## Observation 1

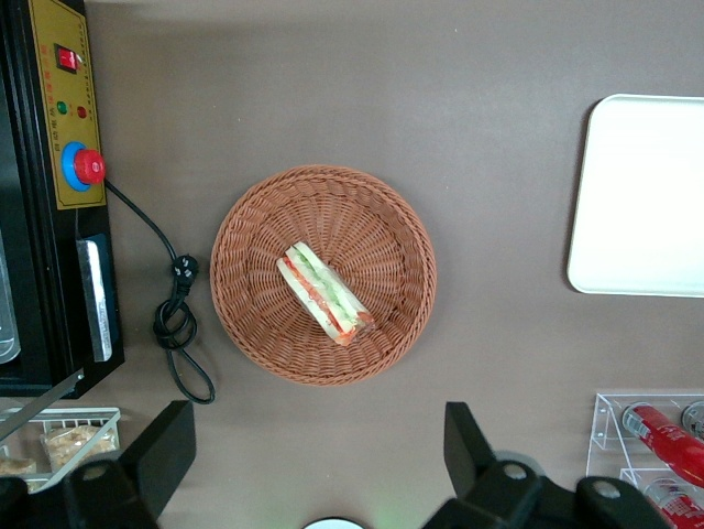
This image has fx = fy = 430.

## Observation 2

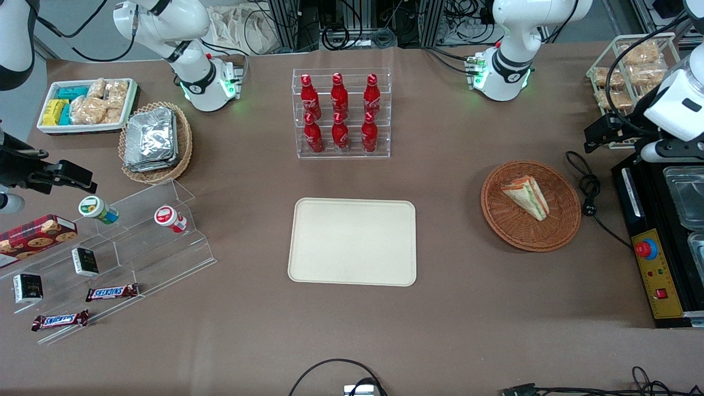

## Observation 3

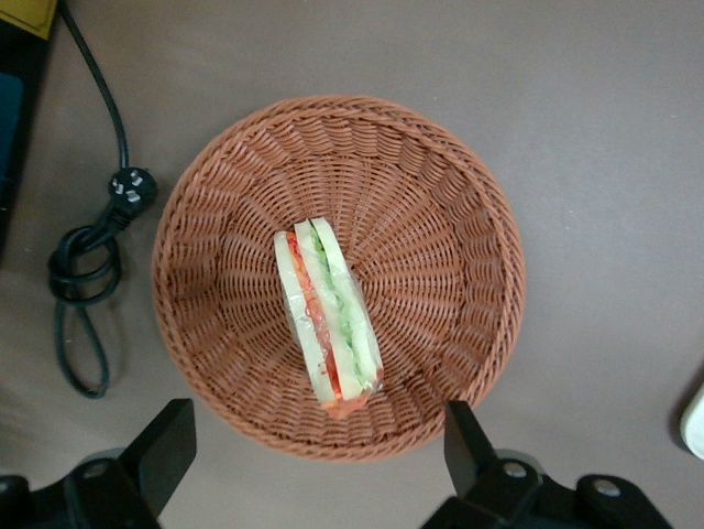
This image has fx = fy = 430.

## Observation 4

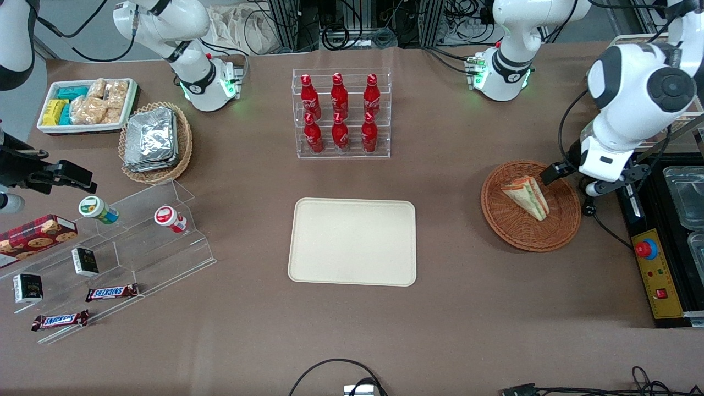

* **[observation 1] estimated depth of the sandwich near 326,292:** 519 mm.
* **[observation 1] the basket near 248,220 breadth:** 291 mm.
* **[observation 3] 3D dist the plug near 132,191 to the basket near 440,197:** 256 mm.
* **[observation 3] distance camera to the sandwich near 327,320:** 301 mm.
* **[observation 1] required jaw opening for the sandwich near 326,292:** 54 mm.
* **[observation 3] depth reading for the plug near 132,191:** 354 mm.
